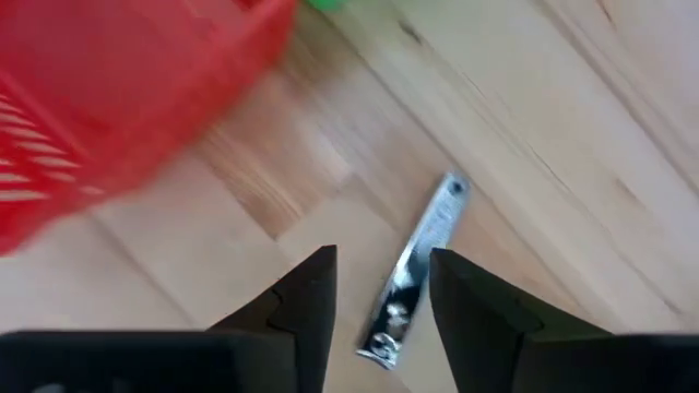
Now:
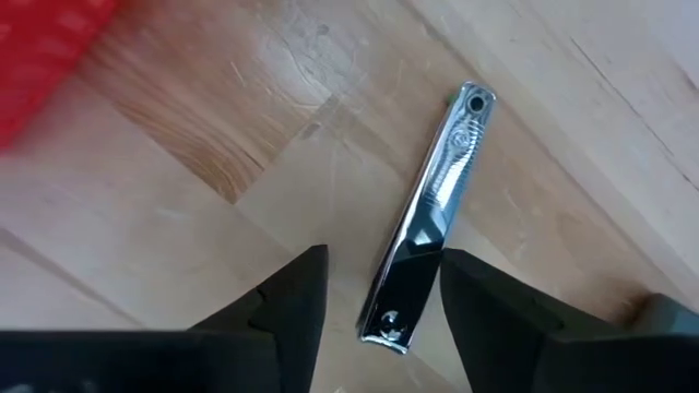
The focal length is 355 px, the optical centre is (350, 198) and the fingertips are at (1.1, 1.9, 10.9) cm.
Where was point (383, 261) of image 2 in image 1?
[379, 295]
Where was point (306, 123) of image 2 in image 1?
[333, 189]
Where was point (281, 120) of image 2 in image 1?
[316, 185]
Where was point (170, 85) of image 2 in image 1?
[246, 156]
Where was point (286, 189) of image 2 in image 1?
[314, 234]
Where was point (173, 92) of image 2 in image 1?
[247, 161]
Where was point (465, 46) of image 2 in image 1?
[453, 148]
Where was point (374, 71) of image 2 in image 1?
[385, 158]
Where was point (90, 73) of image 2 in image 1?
[196, 145]
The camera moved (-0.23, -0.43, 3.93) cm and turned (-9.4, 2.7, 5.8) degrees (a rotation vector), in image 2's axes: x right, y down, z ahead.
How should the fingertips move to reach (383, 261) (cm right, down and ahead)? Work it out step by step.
Same point in image 1: (379, 295)
Lens distortion: small
Without the rotation = (379, 295) rotated by (9.4, -2.7, -5.8) degrees = (368, 232)
Disparity in y = 232 - 261 = -29 px
Pixels from centre = 232 - 198 = 34 px
Depth = (focal length * move down - pixels from centre * move ahead) / disparity = (355 * (-0.43) - 34 * 3.93) / (-29) = (-152.65 - 133.62) / (-29) = -286.27 / (-29) = 9.9 cm
Right of the camera = (x - centre x) * depth / focal length = (383 - 350) * 9.9 / 355 = 0.9 cm
Down from the camera = (y - centre y) * depth / focal length = (261 - 198) * 9.9 / 355 = 1.8 cm
From the fingertips = (right, down, depth) - fingertips = (0.9, 1.8, 9.9) - (1.1, 1.9, 10.9) = (-0.2, -0.1, -1.0) cm
Between the fingers? yes
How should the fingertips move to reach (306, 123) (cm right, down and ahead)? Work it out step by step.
Same point in image 1: (333, 189)
Lens distortion: small, but there's too little parallax to triangulate reliably
Depth by eye: about 9.9 cm
Right of the camera = (x - centre x) * depth / focal length = (306 - 350) * 9.9 / 355 = -1.2 cm
Down from the camera = (y - centre y) * depth / focal length = (123 - 198) * 9.9 / 355 = -2.1 cm
From the fingertips = (right, down, depth) - fingertips = (-1.2, -2.1, 9.9) - (1.1, 1.9, 10.9) = (-2.3, -4.0, -1.0) cm
Between the fingers? no
